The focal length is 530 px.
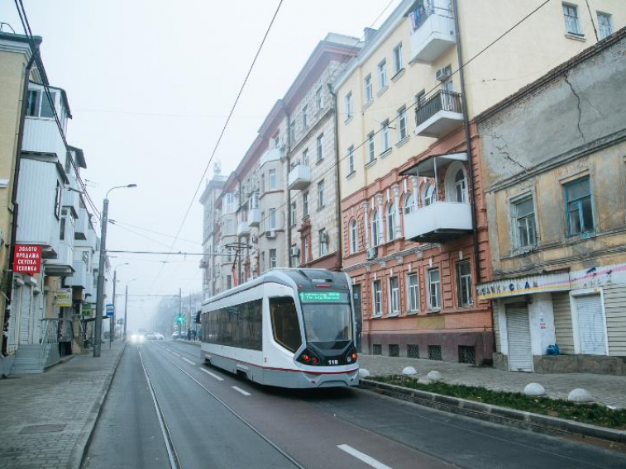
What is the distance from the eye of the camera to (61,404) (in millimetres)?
11481

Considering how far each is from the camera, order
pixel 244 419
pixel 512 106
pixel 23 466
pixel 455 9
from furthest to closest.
pixel 455 9, pixel 512 106, pixel 244 419, pixel 23 466

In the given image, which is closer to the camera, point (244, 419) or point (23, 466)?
point (23, 466)

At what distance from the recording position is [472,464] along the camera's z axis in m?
6.64

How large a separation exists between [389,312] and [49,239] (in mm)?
14916

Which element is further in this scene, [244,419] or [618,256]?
[618,256]

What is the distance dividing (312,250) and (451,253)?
1539cm

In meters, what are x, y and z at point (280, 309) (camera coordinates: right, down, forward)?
(-0.82, 1.90, 13.50)

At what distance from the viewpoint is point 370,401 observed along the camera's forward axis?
40.2 ft

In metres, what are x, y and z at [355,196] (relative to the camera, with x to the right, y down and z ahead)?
(2.29, -2.04, 28.89)

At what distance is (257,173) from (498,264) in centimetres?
3261

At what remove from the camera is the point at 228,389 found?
14.8 m

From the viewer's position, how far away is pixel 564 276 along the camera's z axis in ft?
49.7

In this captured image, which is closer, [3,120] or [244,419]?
[244,419]

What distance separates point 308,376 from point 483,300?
851cm

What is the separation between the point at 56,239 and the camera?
21.4m

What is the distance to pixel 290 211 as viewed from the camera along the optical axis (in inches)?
1559

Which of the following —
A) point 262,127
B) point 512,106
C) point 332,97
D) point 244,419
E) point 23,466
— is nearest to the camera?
point 23,466

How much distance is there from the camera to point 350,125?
98.3 feet

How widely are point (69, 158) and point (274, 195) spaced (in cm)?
1585

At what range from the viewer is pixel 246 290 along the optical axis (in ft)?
54.3

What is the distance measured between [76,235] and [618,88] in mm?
33440

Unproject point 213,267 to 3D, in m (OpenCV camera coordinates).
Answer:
(-12.06, 3.97, 64.76)
